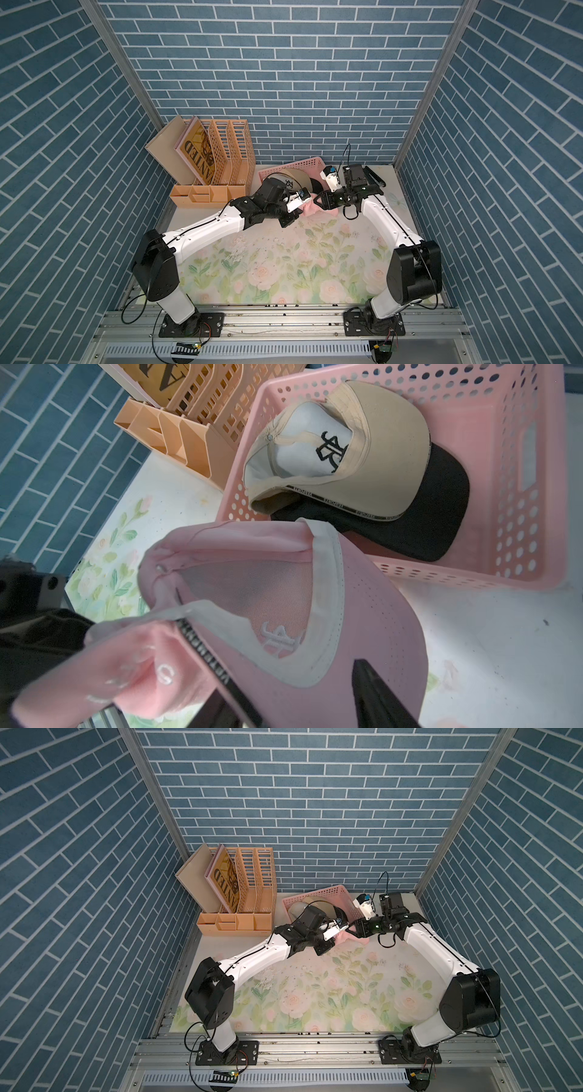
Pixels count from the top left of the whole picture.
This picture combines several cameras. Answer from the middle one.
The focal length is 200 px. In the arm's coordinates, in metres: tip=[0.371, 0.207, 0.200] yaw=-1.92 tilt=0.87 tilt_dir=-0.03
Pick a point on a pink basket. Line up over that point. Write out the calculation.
Pink basket: at (442, 572)
Spot straight below the gripper: (346, 646)
Offset right in the image ≈ 0.098 m
Offset up in the image ≈ 0.063 m
Image right, in the arm's axes = (cos(yaw), sin(yaw)) = (cos(-1.92), sin(-1.92)) = (-0.342, -0.940)
Image up, in the arm's axes = (-sin(yaw), cos(yaw)) = (0.940, -0.342)
Move = offset right · image right + offset up · image up = 0.098 · (-0.342, -0.940) + 0.063 · (0.940, -0.342) = (0.026, -0.114) m
Target = tip + move = (0.371, 0.207) + (0.026, -0.114) = (0.397, 0.093) m
Length of the move = √(0.026² + (-0.114)²) = 0.117 m
Lined up to begin with (within 0.02 m)? 0.117 ≥ 0.02, so no
